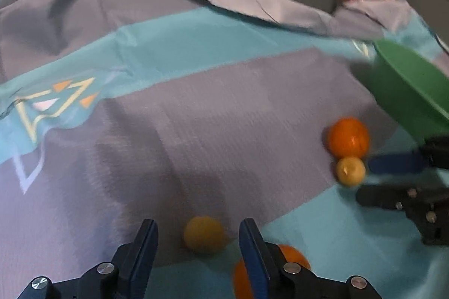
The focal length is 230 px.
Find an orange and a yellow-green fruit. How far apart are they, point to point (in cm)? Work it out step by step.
Orange: pixel (348, 135), depth: about 17.3 cm
Yellow-green fruit: pixel (204, 235), depth: about 13.8 cm
Difference in the image plane: about 14.6 cm
Depth difference = 17.3 - 13.8 = 3.5 cm
Straight-line distance = sqrt(difference in the image plane^2 + depth difference^2) = sqrt(14.6^2 + 3.5^2) = 15.0 cm
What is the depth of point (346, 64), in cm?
29.4
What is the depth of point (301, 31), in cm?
37.2
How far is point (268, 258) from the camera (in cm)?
8.1
